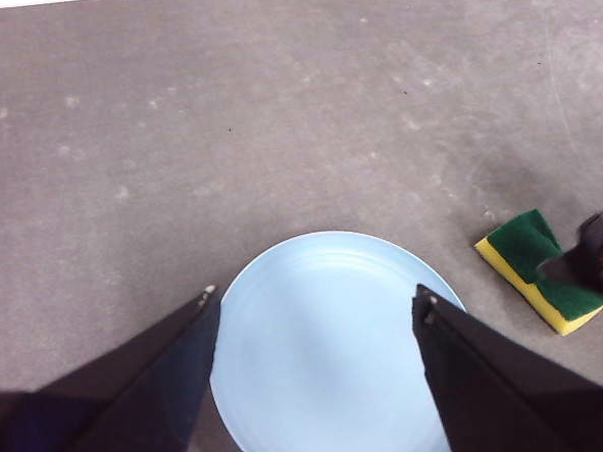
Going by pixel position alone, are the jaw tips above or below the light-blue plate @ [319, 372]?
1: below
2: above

2

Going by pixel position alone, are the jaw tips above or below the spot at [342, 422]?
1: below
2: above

2

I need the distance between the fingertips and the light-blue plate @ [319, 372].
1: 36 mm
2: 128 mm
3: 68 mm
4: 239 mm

4

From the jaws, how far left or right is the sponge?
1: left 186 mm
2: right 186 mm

2

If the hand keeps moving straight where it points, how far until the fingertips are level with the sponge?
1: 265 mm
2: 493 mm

1

